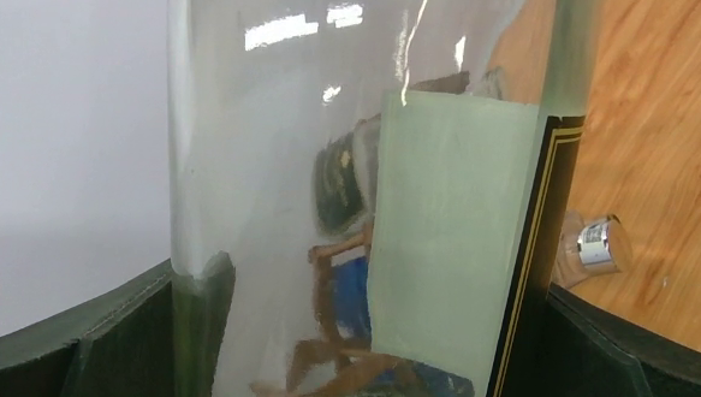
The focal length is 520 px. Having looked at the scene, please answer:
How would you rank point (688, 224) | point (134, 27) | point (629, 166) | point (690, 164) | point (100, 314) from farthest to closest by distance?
point (134, 27)
point (629, 166)
point (690, 164)
point (688, 224)
point (100, 314)

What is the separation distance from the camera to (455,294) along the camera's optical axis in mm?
100

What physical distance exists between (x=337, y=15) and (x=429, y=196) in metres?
0.046

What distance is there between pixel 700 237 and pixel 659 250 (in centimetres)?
3.5

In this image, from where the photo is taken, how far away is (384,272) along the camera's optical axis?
10.0 cm

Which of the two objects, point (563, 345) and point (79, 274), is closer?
point (563, 345)

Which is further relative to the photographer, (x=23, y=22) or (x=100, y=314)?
(x=23, y=22)

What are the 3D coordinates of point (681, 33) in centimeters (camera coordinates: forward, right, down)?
(62.6, 40.5, -20.2)

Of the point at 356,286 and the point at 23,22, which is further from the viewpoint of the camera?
the point at 23,22

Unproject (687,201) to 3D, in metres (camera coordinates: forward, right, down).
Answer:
(0.482, 0.318, 0.003)

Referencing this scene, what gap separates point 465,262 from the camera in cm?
10.0

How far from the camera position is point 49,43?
1.922 feet

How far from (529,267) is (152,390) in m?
0.085

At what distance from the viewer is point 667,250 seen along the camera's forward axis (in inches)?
18.45

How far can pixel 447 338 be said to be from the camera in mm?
102

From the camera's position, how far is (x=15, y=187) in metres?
0.586

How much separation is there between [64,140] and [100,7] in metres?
0.158

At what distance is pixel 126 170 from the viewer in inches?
24.74

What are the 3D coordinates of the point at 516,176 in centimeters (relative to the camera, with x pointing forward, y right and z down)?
(9.9, 3.2, -0.4)

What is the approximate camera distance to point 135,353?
99 millimetres

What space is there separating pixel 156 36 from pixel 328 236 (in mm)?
605

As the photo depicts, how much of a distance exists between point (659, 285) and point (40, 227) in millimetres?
652

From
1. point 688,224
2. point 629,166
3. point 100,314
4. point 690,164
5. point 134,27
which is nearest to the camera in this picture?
point 100,314
